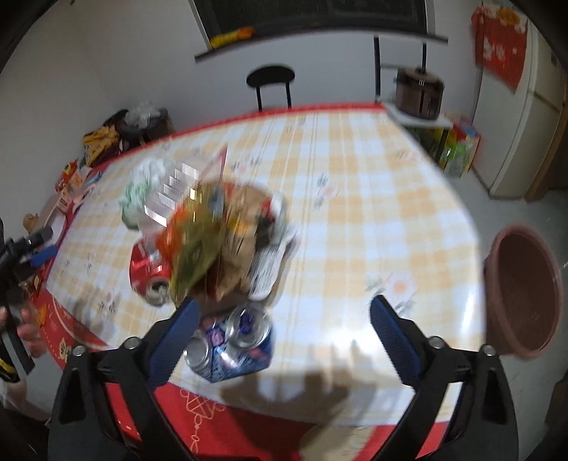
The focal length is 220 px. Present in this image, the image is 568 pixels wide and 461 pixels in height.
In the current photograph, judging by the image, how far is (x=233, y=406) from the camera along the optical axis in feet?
0.621

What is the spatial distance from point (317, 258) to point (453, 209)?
20.0 centimetres

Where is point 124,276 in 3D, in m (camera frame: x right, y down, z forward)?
(-0.301, 0.076, 0.331)

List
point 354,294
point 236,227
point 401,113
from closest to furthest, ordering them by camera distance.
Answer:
point 236,227, point 354,294, point 401,113

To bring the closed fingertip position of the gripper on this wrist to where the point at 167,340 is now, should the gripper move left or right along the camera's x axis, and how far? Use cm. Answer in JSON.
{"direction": "left", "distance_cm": 4.8}

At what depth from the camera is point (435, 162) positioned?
3.696 feet

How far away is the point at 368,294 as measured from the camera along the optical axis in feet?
0.752

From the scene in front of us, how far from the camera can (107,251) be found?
38.5 cm

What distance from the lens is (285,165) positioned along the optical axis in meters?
0.384

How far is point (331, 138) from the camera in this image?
1.325 ft

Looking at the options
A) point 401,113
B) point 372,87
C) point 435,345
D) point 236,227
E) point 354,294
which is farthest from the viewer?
point 372,87

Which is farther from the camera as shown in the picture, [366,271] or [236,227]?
[366,271]

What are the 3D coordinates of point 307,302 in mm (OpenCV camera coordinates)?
(29, 77, 243)

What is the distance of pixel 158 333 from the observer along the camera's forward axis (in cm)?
7.3

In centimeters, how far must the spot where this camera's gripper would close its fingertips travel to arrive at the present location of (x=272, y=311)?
12.9

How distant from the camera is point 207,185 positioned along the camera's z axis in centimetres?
20.2

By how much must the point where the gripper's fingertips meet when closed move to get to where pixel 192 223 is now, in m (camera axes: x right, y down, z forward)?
(-0.072, -0.047, 0.033)

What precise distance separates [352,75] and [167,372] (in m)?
1.490

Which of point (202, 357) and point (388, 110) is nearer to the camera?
point (202, 357)

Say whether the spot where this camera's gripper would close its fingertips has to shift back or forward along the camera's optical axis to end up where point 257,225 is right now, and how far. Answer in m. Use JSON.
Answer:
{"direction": "forward", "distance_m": 0.074}

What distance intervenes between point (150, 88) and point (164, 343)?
1605 mm

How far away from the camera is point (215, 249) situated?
152mm

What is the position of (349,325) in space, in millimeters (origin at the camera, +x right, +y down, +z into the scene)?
(73, 98, 216)

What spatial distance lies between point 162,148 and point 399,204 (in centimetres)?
67.7

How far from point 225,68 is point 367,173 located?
120.1 cm

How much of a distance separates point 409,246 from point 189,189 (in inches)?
10.30

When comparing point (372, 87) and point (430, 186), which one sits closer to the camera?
point (430, 186)
